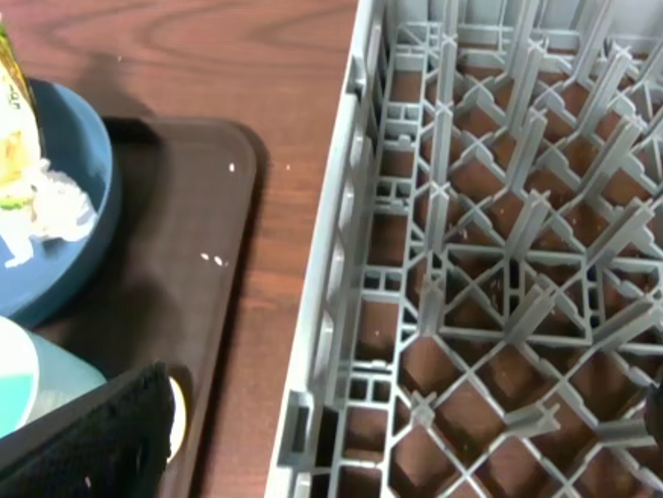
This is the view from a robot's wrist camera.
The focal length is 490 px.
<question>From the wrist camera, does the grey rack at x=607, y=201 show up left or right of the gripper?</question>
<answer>I'm going with right.</answer>
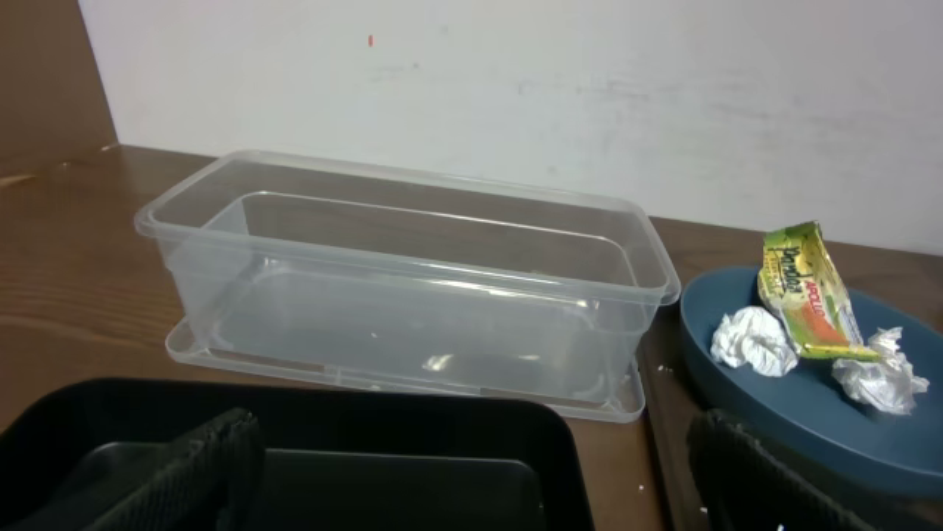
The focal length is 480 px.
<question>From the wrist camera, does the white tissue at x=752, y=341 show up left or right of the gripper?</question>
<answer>I'm going with right.</answer>
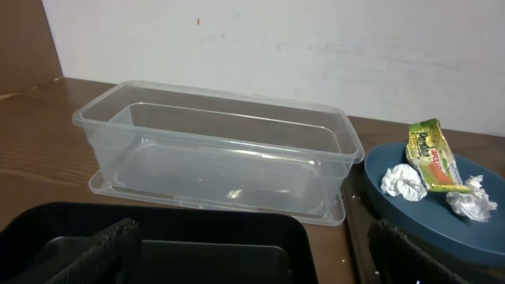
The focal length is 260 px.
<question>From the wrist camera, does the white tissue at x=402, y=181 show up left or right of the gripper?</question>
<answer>I'm going with right.</answer>
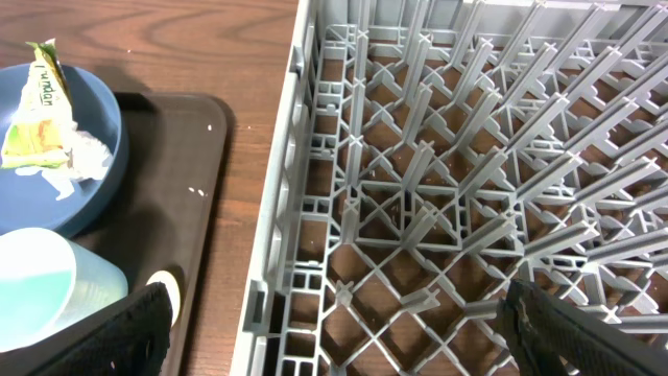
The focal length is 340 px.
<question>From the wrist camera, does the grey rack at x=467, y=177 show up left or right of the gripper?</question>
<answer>I'm going with right.</answer>
